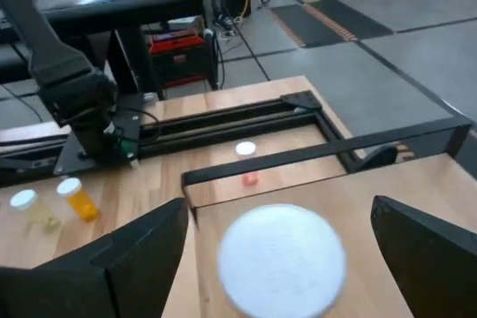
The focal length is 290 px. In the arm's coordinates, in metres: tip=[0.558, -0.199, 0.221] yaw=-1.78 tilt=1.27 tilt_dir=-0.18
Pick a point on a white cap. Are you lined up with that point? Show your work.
White cap: pixel (24, 199)
Where the gripper would land if lowered vertically: below the image
Offset right in the image ≈ -0.300 m
Offset up in the image ≈ 0.163 m
Image right, in the arm's axes = (cos(yaw), sin(yaw)) = (cos(-1.78), sin(-1.78)) = (-0.208, -0.978)
Image up, in the arm's axes = (-sin(yaw), cos(yaw)) = (0.978, -0.208)
Move = offset right · image right + offset up · image up = -0.300 · (-0.208, -0.978) + 0.163 · (0.978, -0.208) = (0.222, 0.259) m
New position = tip + move = (0.558, -0.199) + (0.222, 0.259) = (0.780, 0.060) m
Distance to move = √(0.222² + 0.259²) = 0.341 m
Lined up (within 0.02 m)? 0.341 ≥ 0.02, so no
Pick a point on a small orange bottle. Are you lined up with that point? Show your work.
Small orange bottle: pixel (71, 191)
Where the gripper would land if lowered vertically: below the image
Offset right in the image ≈ -0.248 m
Offset up in the image ≈ 0.174 m
Image right, in the arm's axes = (cos(yaw), sin(yaw)) = (cos(-1.78), sin(-1.78)) = (-0.208, -0.978)
Image up, in the arm's axes = (-sin(yaw), cos(yaw)) = (0.978, -0.208)
Move = offset right · image right + offset up · image up = -0.248 · (-0.208, -0.978) + 0.174 · (0.978, -0.208) = (0.222, 0.206) m
New position = tip + move = (0.558, -0.199) + (0.222, 0.206) = (0.780, 0.007) m
Distance to move = √(0.222² + 0.206²) = 0.303 m
Lined up (within 0.02 m)? 0.303 ≥ 0.02, so no
